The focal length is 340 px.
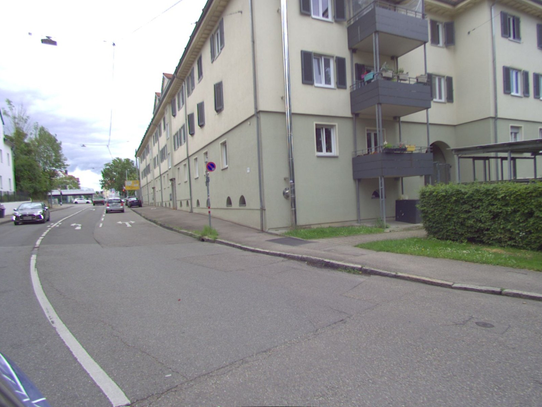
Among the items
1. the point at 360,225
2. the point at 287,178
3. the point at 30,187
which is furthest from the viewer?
the point at 30,187

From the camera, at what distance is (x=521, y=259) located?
726cm

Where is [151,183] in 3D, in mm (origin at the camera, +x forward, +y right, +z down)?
(48510, -16956, -2732)

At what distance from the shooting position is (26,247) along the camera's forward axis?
12.3 m

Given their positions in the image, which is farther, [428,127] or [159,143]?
[159,143]

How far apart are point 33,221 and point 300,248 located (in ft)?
72.2

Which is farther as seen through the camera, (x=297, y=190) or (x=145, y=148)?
(x=145, y=148)

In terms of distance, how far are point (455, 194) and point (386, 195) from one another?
22.1ft

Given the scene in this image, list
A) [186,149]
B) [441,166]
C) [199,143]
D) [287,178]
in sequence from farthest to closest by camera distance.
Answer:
[186,149]
[199,143]
[441,166]
[287,178]

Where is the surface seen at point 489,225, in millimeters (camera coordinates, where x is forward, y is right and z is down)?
(8967, 5896, 568)

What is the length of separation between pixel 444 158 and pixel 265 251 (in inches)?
570

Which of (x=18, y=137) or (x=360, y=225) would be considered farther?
(x=18, y=137)

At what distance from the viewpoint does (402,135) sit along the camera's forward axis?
1702cm

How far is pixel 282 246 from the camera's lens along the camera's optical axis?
10909mm

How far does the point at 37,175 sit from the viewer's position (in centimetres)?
4743

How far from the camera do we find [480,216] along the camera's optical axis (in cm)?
914

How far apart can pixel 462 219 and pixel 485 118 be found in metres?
10.6

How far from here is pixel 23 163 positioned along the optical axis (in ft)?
154

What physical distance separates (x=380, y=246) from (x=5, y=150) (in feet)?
154

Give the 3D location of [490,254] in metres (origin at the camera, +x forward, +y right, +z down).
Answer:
(7.86, 5.18, 1.16)

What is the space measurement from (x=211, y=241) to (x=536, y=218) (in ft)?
32.8

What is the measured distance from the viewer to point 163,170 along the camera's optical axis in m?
38.5

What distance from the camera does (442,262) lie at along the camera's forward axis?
769cm
